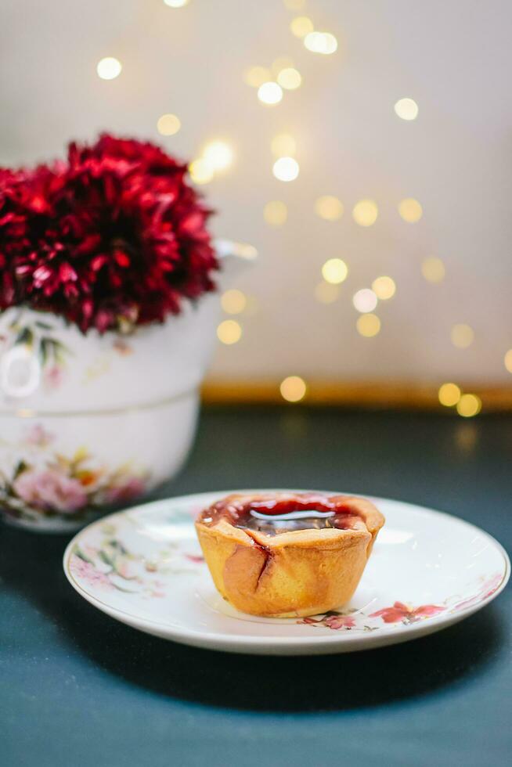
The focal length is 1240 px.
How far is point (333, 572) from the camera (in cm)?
45.4
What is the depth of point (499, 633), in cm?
45.7
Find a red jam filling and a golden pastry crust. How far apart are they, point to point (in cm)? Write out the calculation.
Red jam filling: pixel (282, 513), depth ~ 49.0 cm
Golden pastry crust: pixel (288, 557), depth ~ 44.7 cm
Difference across the image ~ 1.1 cm
Depth difference = 49.0 - 44.7 = 4.3 cm
Total distance = sqrt(difference across the image**2 + depth difference**2) = sqrt(1.1**2 + 4.3**2) = 4.4 cm
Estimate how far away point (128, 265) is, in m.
0.518
